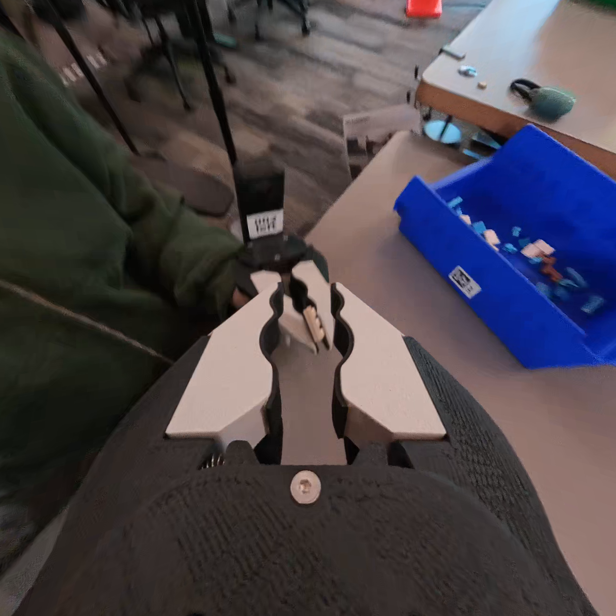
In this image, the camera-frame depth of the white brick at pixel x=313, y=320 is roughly 19cm.
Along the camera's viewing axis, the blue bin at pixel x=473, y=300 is 35cm out.
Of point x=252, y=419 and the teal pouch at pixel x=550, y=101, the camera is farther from the teal pouch at pixel x=550, y=101.
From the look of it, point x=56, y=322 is 27cm from the camera.
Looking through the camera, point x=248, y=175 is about 22cm away.
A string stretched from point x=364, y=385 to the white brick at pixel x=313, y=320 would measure 12cm.
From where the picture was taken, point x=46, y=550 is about 25cm away.
